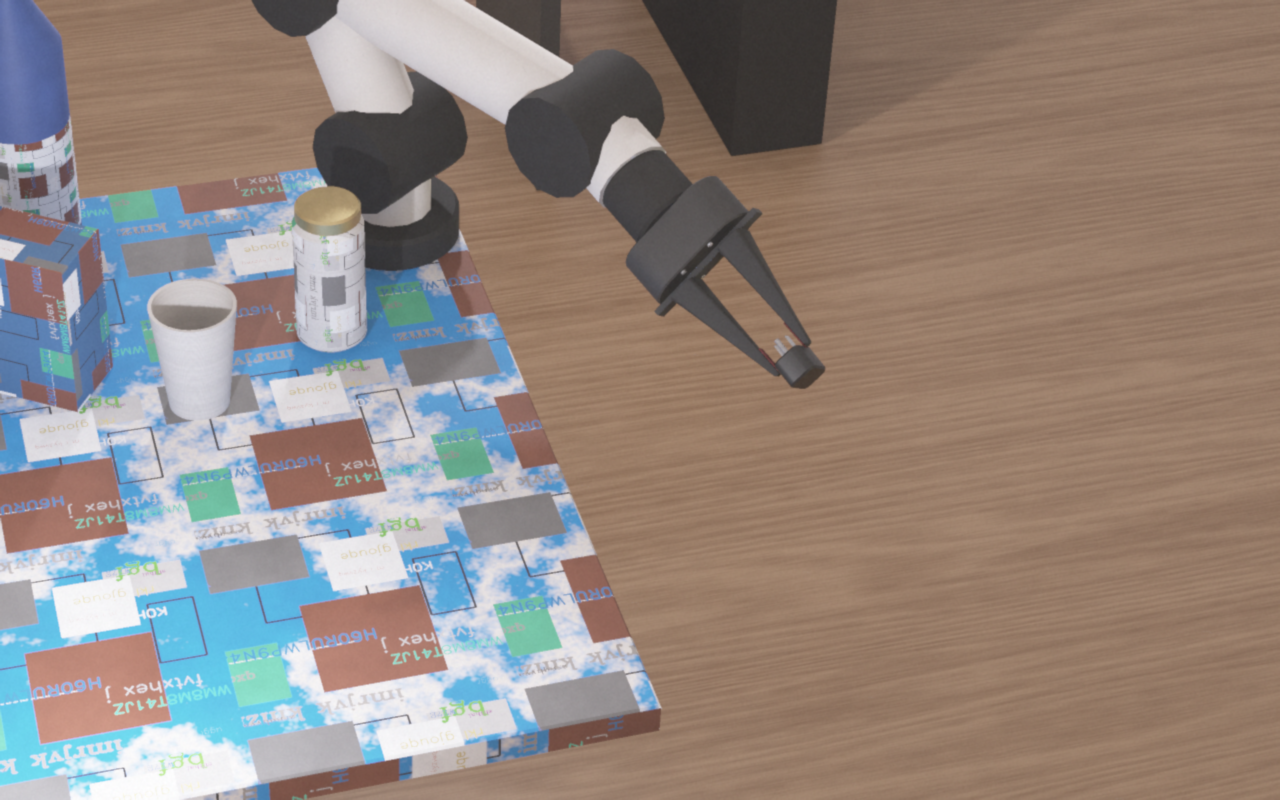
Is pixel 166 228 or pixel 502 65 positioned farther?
pixel 166 228

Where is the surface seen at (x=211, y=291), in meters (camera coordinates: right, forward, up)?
(-0.372, 2.291, 0.094)

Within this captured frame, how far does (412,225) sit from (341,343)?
0.544 ft

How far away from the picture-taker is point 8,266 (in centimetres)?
222.6

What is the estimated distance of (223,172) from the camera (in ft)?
13.90

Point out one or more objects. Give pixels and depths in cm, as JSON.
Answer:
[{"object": "cup", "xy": [195, 345], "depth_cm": 224.4}]

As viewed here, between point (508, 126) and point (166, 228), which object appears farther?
point (166, 228)

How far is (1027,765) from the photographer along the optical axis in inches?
130.86

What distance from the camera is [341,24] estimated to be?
94.00 inches

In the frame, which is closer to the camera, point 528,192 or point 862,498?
point 862,498

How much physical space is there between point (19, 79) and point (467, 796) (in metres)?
1.25

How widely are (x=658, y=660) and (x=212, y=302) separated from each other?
1279mm

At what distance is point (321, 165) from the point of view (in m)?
2.46

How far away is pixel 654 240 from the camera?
90.68 inches

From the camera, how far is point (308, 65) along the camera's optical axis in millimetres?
4492

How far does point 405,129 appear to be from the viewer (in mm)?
2421

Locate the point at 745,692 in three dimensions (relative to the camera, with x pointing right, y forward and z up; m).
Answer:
(0.136, 3.399, -0.377)

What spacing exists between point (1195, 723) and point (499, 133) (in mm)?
1601
